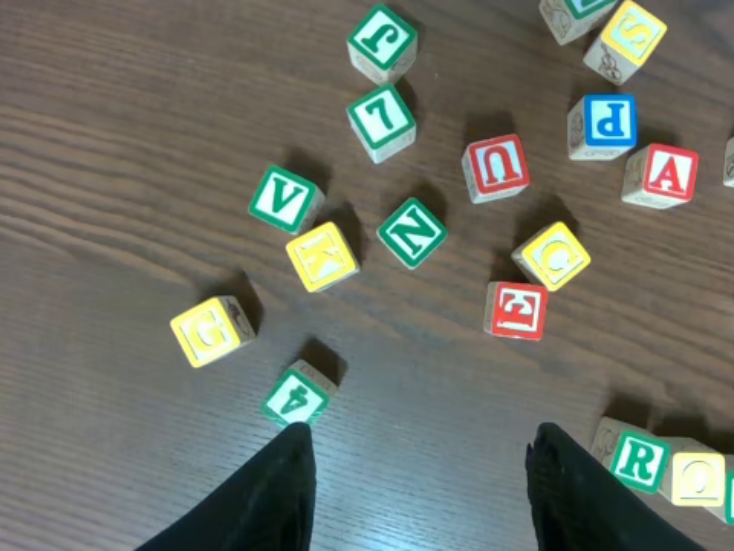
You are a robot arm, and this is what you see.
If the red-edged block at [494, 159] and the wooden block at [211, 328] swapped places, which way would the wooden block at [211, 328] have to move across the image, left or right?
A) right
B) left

A

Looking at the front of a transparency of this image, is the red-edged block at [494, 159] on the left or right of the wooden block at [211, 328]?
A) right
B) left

A

